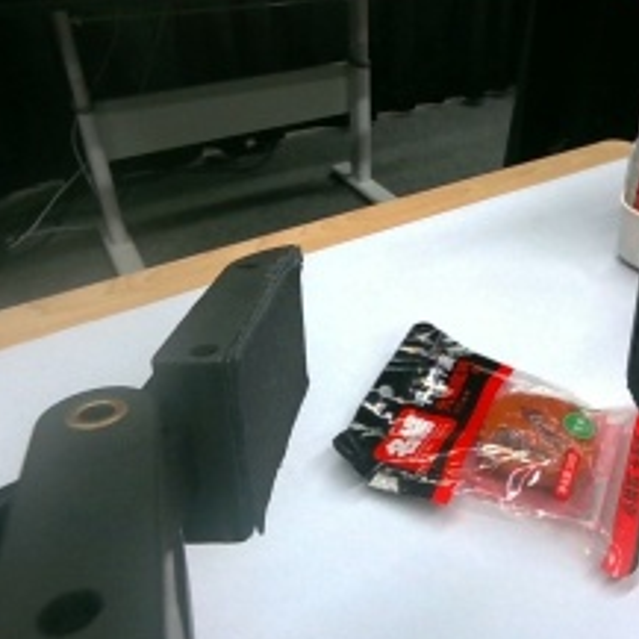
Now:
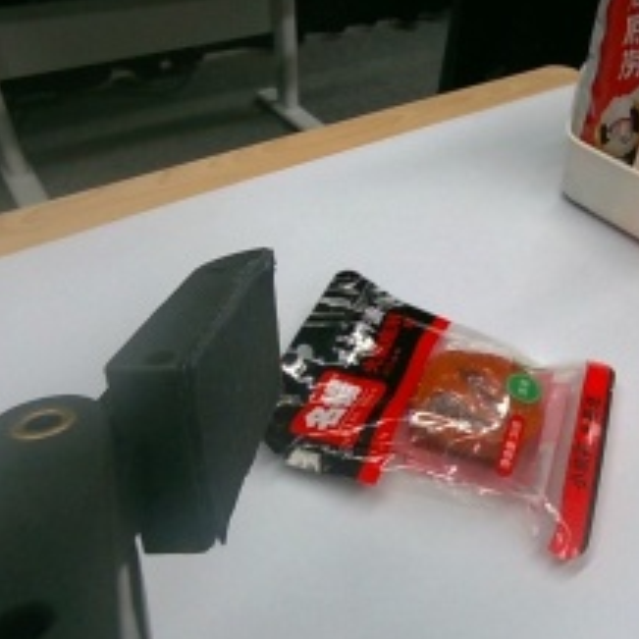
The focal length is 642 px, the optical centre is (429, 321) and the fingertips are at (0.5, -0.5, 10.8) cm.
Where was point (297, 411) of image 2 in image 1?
[379, 441]
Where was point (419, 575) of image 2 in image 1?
[485, 585]
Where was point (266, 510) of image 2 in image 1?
[350, 526]
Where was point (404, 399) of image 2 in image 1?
[473, 433]
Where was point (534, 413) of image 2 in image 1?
[589, 448]
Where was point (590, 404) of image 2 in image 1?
out of view
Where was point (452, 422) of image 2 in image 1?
[514, 454]
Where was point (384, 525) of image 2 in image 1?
[454, 542]
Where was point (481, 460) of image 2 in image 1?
[541, 488]
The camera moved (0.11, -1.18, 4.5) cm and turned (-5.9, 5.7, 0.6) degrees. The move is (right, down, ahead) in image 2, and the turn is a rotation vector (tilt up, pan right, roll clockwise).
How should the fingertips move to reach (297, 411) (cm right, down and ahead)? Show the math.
In image 1: (379, 441)
Lens distortion: small
Without the rotation = (379, 441) rotated by (5.9, -5.7, -0.6) degrees = (316, 376)
Disparity in y = 376 - 411 = -35 px
Pixels from centre = 376 - 321 = 55 px
Depth = (focal length · move down - pixels from centre · move ahead) / disparity = (642 · (-1.18) - 55 · 4.5) / (-35) = (-757.56 - 247.5) / (-35) = -1005.06 / (-35) = 28.7 cm
Right of the camera = (x - centre x) · depth / focal length = (297 - 429) · 28.7 / 642 = -5.9 cm
Down from the camera = (y - centre y) · depth / focal length = (411 - 321) · 28.7 / 642 = 4.0 cm
From the fingertips = (right, down, depth) - fingertips = (-5.9, 4.0, 28.7) - (0.5, -0.5, 10.8) = (-6.4, 4.5, 17.9) cm
If I closed now, would that point be between the fingertips? no
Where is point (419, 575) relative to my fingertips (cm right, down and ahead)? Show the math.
In image 1: (485, 585)
Lens distortion: small
Without the rotation = (485, 585) rotated by (5.9, -5.7, -0.6) degrees = (422, 509)
Disparity in y = 509 - 575 = -66 px
Pixels from centre = 509 - 321 = 188 px
Depth = (focal length · move down - pixels from centre · move ahead) / disparity = (642 · (-1.18) - 188 · 4.5) / (-66) = (-757.56 - 846) / (-66) = -1603.56 / (-66) = 24.3 cm
Right of the camera = (x - centre x) · depth / focal length = (419 - 429) · 24.3 / 642 = -0.4 cm
Down from the camera = (y - centre y) · depth / focal length = (575 - 321) · 24.3 / 642 = 9.6 cm
From the fingertips = (right, down, depth) - fingertips = (-0.4, 9.6, 24.3) - (0.5, -0.5, 10.8) = (-0.9, 10.1, 13.5) cm
If I closed now, would that point be between the fingertips? no
